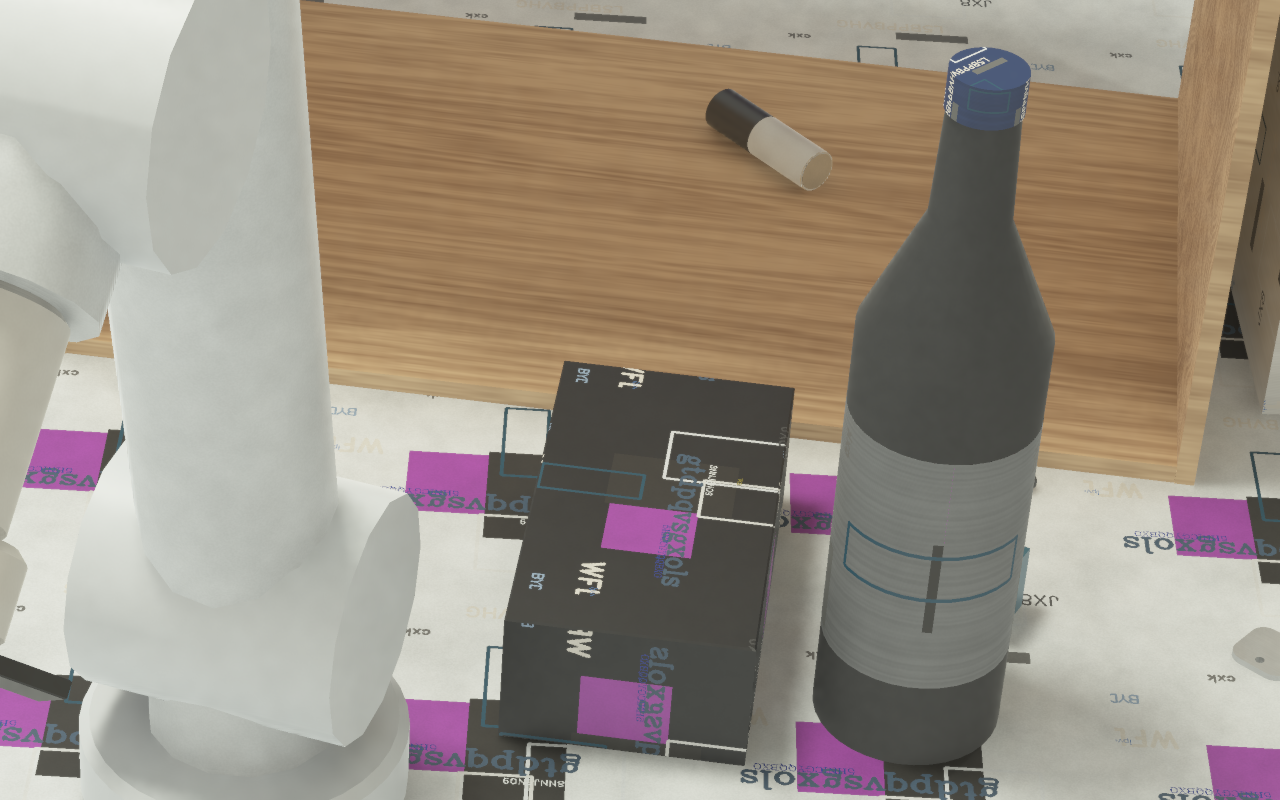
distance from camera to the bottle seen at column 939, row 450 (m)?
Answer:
1.47m
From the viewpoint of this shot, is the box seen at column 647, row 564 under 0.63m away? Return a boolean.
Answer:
false
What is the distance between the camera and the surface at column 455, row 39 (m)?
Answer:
1.98m
